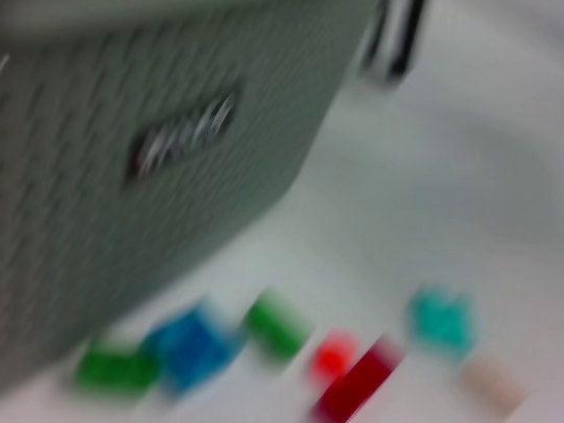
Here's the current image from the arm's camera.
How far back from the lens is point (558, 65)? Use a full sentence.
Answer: Looking through the camera, point (558, 65) is about 81.9 cm away.
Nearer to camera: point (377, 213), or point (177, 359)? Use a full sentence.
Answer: Between point (377, 213) and point (177, 359), the one more in the foreground is point (177, 359).
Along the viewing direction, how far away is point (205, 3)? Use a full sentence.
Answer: Looking through the camera, point (205, 3) is about 19.3 cm away.
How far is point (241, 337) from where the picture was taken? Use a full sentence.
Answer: Point (241, 337) appears at a camera distance of 31.9 cm.
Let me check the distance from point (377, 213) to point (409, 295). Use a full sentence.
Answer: The Euclidean distance from point (377, 213) to point (409, 295) measures 7.4 cm.
